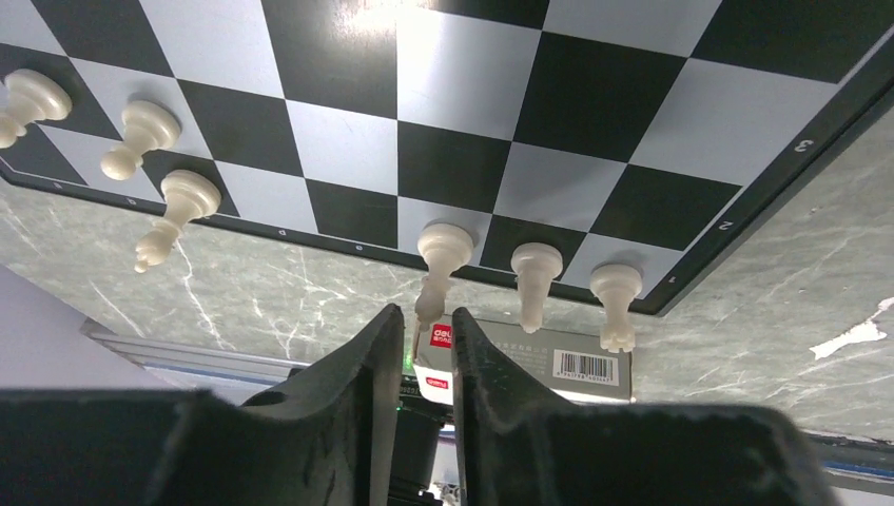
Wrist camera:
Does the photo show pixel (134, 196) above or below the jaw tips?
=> above
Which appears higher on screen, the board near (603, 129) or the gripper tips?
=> the board near (603, 129)
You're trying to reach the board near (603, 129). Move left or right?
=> right
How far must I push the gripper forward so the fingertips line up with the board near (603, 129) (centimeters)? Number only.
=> 1.6
